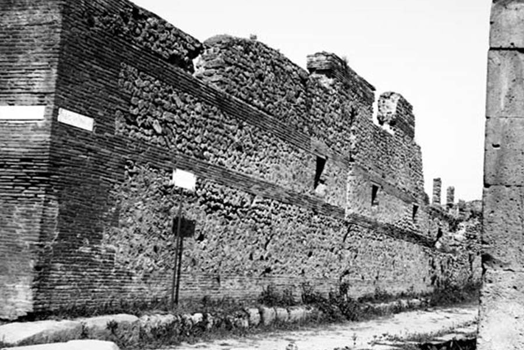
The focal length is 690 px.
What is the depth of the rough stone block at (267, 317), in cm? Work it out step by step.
Endpoints: (267, 306), (267, 325)
True span ≈ 29.4 cm
Span in the image = 325 − 306 = 19 px
Distance from the camera = focal length × true span ÷ span in the image = 690 × 29.4 ÷ 19 = 1067.7 cm
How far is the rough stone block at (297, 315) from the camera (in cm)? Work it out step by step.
Endpoints: (289, 312), (308, 312)
True span ≈ 32.8 cm
Span in the image = 308 − 289 = 19 px
Distance from the camera = focal length × true span ÷ span in the image = 690 × 32.8 ÷ 19 = 1191.2 cm
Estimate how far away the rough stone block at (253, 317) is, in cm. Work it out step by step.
Endpoints: (254, 308), (254, 326)
True span ≈ 27.2 cm
Span in the image = 326 − 308 = 18 px
Distance from the camera = focal length × true span ÷ span in the image = 690 × 27.2 ÷ 18 = 1042.7 cm
